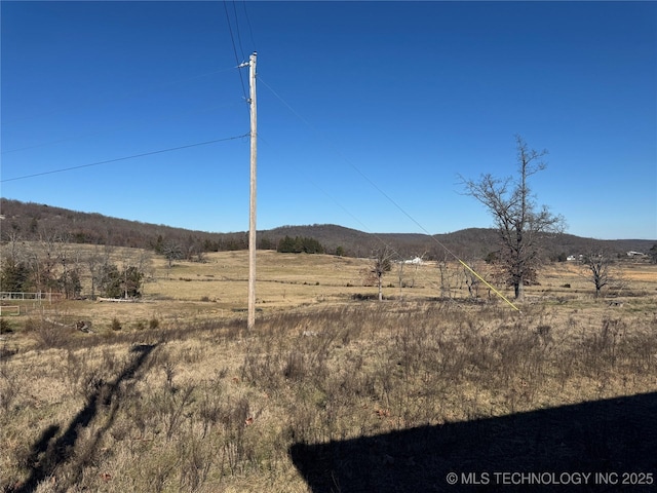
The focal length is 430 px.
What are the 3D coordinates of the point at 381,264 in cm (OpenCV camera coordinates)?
(637, 217, 5166)

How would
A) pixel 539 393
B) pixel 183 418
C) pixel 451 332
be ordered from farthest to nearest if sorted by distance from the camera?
pixel 451 332 → pixel 539 393 → pixel 183 418

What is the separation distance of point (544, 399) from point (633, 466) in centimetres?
209

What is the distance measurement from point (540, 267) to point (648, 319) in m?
14.5

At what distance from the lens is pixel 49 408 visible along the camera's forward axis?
6508mm

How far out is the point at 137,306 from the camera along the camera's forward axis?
40.9m

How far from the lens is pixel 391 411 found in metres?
6.14

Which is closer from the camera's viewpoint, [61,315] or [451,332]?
[451,332]

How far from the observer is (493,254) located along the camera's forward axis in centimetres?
2875

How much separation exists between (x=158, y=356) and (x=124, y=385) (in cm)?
220

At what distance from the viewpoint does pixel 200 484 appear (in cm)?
431

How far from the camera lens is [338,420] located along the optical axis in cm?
582

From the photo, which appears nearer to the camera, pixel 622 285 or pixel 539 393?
pixel 539 393

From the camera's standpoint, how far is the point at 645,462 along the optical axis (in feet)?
15.4

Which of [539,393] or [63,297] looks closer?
[539,393]

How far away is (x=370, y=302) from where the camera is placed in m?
36.2

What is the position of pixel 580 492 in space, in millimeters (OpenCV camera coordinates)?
(2435, 2375, 4141)

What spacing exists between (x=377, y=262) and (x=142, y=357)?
143 ft

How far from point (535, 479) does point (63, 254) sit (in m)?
60.9

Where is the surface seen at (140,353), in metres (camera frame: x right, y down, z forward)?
(-4.46, 2.54, 10.16)

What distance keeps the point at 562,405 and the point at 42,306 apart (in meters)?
41.1

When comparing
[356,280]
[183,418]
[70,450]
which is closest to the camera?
[70,450]

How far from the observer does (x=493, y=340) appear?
406 inches
